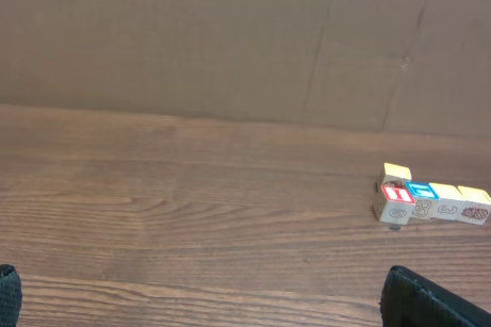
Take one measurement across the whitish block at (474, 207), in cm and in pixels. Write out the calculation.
Physical size: about 4.1 cm
Edge pixels: (472, 223), (477, 188)
Size in the image = sqrt((477 - 472)^2 + (223 - 188)^2) = 35 px
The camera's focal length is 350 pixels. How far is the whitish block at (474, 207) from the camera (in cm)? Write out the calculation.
Distance = focal length * physical size / size in the image = 350 * 4.1 / 35 = 41.0 cm
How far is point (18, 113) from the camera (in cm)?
59.3
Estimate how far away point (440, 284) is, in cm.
31.6
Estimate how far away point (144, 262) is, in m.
0.319
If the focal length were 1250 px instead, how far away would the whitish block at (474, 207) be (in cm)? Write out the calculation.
Distance = focal length * physical size / size in the image = 1250 * 4.1 / 35 = 146.4 cm
